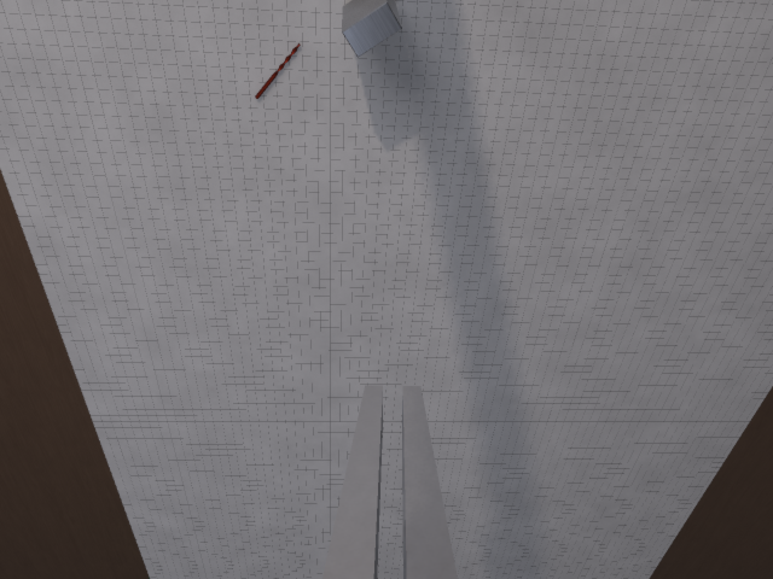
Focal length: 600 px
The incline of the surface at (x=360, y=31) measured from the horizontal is 0°.
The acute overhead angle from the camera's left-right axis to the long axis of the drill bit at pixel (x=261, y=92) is 47°.
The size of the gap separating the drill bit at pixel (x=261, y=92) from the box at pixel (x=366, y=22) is 0.05m.
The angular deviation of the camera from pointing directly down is 38°.
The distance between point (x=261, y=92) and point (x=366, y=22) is 0.14m.
